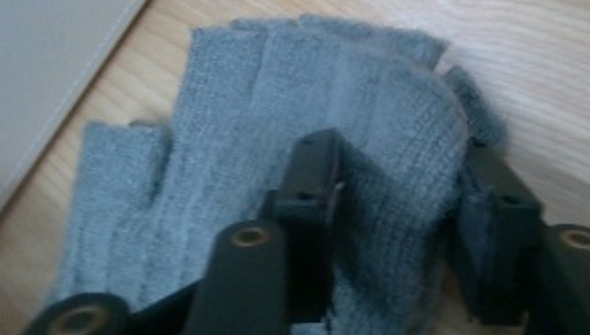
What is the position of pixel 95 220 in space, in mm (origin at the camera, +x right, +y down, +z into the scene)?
(-52, 14, 124)

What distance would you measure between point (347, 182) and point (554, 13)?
7.4 centimetres

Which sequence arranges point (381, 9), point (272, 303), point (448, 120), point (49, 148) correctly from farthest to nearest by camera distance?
point (49, 148), point (381, 9), point (448, 120), point (272, 303)

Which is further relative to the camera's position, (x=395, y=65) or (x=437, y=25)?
(x=437, y=25)

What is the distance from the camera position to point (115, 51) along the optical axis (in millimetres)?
169

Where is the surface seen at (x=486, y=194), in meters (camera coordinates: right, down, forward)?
(0.032, 0.005, 0.071)

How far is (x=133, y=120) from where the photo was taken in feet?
0.517

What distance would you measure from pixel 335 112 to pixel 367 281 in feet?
0.117

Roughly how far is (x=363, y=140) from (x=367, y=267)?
2.5 cm

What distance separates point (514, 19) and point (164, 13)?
120 millimetres

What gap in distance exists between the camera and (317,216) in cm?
7.0

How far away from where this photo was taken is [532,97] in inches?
4.09

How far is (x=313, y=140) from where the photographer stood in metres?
0.090

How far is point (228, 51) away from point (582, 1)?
9.2cm

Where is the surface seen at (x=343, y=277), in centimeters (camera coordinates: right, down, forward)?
(1.0, 2.1, 8.5)

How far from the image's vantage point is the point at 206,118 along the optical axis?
0.359 ft

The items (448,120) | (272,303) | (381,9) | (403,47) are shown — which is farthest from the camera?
(381,9)

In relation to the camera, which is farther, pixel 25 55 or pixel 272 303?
pixel 25 55

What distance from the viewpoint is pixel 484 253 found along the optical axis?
6.9cm

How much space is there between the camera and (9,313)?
16.1 cm

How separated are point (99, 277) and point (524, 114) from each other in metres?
0.118

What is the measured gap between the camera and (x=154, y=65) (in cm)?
16.0

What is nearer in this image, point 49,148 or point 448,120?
point 448,120
